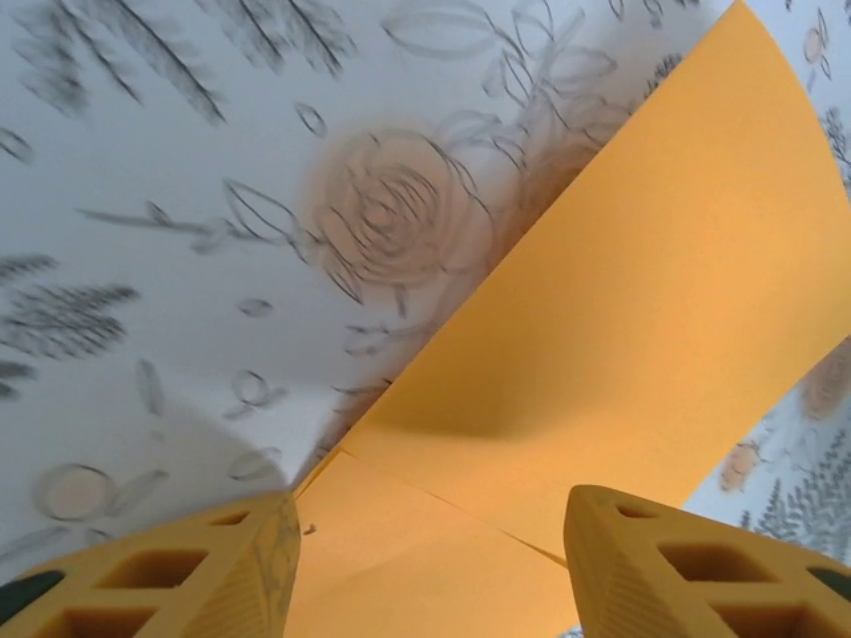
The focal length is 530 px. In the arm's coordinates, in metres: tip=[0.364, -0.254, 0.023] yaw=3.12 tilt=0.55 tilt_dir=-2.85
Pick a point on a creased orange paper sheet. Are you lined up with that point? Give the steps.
Creased orange paper sheet: pixel (678, 289)
Spot straight below the gripper: (412, 495)
Gap right in the image ≈ 0.060 m
Gap up in the image ≈ 0.033 m
Image right, in the arm's axes = (cos(yaw), sin(yaw)) = (cos(3.12), sin(3.12)) = (-1.000, 0.022)
Image up, in the arm's axes = (-sin(yaw), cos(yaw)) = (-0.022, -1.000)
Move = gap right × image right + gap up × image up = 0.060 × (-1.000, 0.022) + 0.033 × (-0.022, -1.000) = (-0.061, -0.032) m
New position = tip + move = (0.364, -0.254) + (-0.061, -0.032) = (0.303, -0.286) m
Length of the move = √((-0.061)² + (-0.032)²) = 0.069 m
Lined up (within 0.02 m)? 0.069 ≥ 0.02, so no
